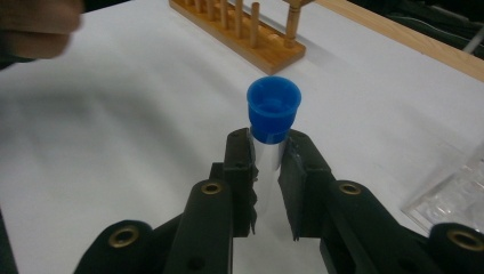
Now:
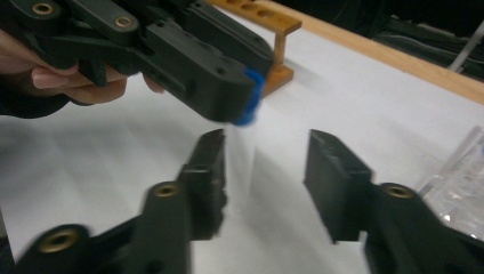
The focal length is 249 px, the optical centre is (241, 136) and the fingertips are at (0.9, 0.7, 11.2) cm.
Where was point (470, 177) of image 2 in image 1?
out of view
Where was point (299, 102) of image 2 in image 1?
[310, 81]
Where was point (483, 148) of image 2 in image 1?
out of view
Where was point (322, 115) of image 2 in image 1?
[334, 97]
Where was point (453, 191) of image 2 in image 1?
[481, 182]
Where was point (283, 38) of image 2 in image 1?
[298, 10]
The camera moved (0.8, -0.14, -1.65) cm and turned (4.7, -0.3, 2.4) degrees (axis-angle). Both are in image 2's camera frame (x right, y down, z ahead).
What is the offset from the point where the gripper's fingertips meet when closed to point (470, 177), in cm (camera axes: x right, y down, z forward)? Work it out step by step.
Match in image 1: out of view, so can't triangulate
Estimated depth ≈ 17.1 cm
Right of the camera ≈ 15.9 cm
Down from the camera ≈ 2.8 cm
From the fingertips = (right, down, depth) - fingertips = (15.9, 2.8, 17.1) - (0.9, 0.7, 11.2) = (15.0, 2.1, 5.9) cm
Is that point where the fingertips would close? no
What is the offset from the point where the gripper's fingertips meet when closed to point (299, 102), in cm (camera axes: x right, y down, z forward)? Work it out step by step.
Match in image 1: (310, 81)
Lens distortion: small
Without the rotation = (310, 81) rotated by (-4.7, 0.3, -2.4) degrees = (308, 99)
Parallax in x = 308 - 299 = 9 px, too small to triangulate
Estimated depth ≈ 33.1 cm
Right of the camera = (x - centre x) × depth / focal length = (299 - 241) × 33.1 / 249 = 7.7 cm
Down from the camera = (y - centre y) × depth / focal length = (102 - 136) × 33.1 / 249 = -4.5 cm
From the fingertips = (right, down, depth) - fingertips = (7.7, -4.5, 33.1) - (0.9, 0.7, 11.2) = (6.8, -5.2, 21.9) cm
Is that point where the fingertips would close? no
